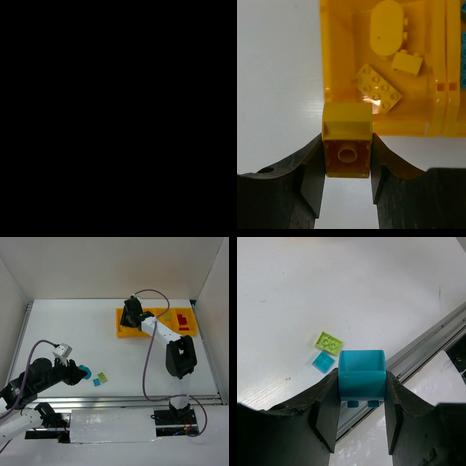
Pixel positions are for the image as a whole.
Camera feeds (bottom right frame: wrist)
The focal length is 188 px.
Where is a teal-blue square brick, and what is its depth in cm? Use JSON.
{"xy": [361, 374], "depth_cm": 12.6}
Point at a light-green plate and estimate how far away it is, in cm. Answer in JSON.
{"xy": [328, 343], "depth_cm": 37.1}
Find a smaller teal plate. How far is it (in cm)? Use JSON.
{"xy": [323, 362], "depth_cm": 36.0}
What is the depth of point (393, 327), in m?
0.46
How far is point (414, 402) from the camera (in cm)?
8.2
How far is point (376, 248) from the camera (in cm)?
50.3
